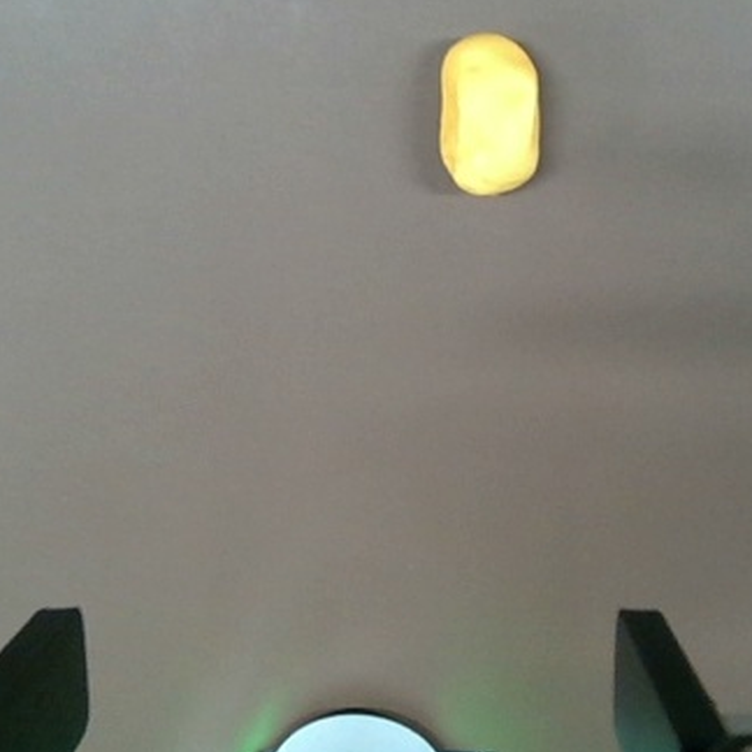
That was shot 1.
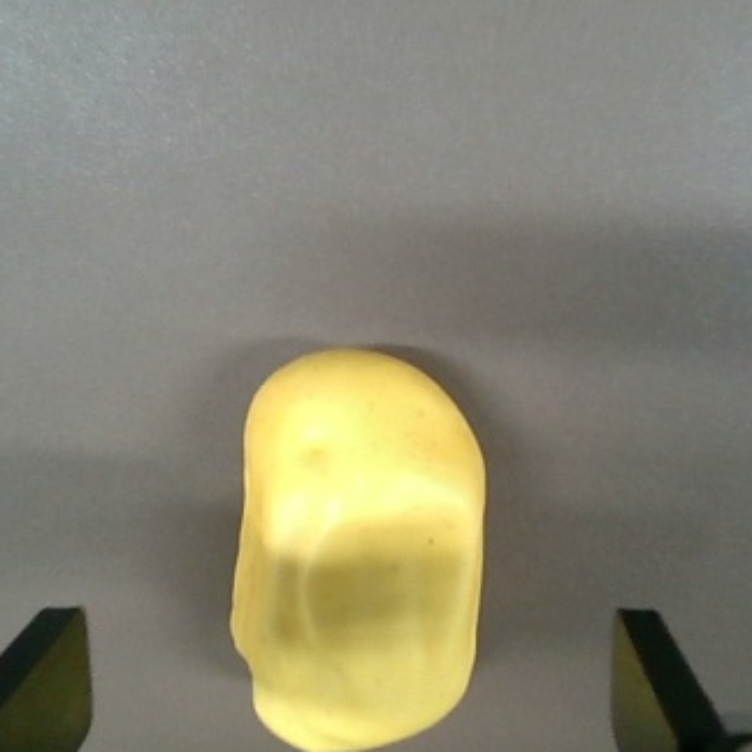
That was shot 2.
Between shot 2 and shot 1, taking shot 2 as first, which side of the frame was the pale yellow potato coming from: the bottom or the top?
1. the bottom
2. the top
1
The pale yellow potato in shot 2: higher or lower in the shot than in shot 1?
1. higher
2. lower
2
